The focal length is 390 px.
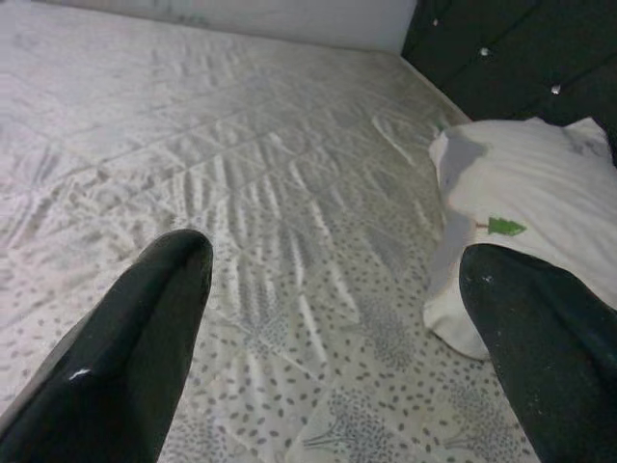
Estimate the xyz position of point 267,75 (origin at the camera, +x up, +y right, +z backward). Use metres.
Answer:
(0.426, -0.123, -1.048)

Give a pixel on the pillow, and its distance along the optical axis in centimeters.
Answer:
[524, 194], 54.8 centimeters

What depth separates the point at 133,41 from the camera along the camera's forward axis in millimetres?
1028

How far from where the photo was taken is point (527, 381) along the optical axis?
76 mm

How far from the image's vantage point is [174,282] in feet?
0.25

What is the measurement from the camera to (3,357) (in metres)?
0.38

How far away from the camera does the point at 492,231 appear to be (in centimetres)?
51.5

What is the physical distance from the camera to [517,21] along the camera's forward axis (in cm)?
96.9

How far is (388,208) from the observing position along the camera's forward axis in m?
0.71

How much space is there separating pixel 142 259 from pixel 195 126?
75.3 cm

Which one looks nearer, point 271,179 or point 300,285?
point 300,285

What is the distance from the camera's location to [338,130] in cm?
90.1

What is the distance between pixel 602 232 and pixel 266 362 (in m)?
0.44

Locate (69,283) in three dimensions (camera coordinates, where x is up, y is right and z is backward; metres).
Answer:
(-0.057, -0.285, -0.456)

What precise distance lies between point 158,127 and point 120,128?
0.220 feet

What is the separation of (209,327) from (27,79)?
0.69m

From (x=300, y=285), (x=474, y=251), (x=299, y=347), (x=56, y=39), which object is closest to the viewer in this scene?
(x=474, y=251)

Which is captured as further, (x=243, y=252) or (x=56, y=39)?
(x=56, y=39)
